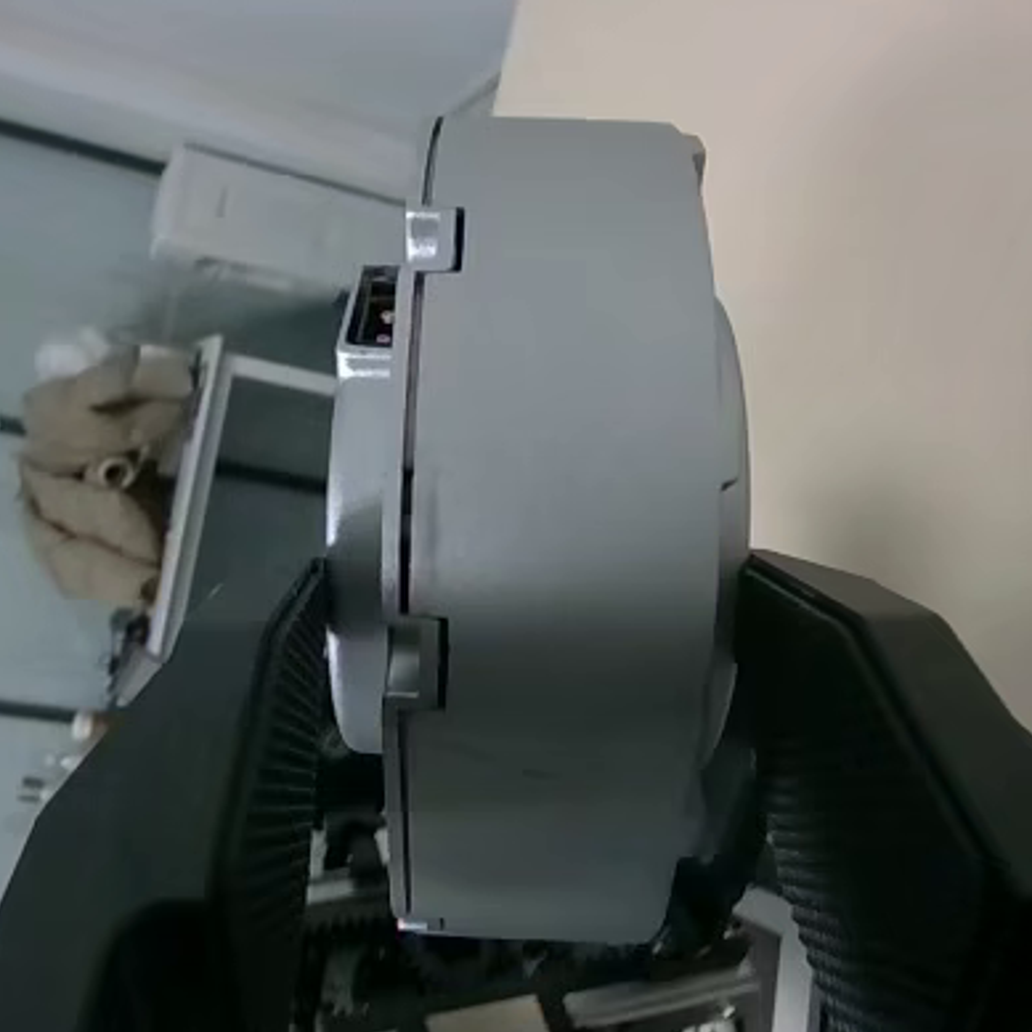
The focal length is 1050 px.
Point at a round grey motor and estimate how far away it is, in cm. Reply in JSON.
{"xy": [537, 470], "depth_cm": 8.5}
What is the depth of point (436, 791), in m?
0.092
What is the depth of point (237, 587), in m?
0.087
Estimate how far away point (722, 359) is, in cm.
9.2
